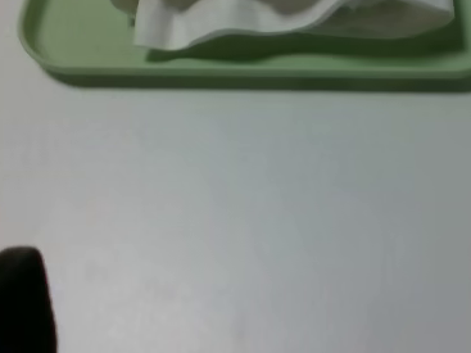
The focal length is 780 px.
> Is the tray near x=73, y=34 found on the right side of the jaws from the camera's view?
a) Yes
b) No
b
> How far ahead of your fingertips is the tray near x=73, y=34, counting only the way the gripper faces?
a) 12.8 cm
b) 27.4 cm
b
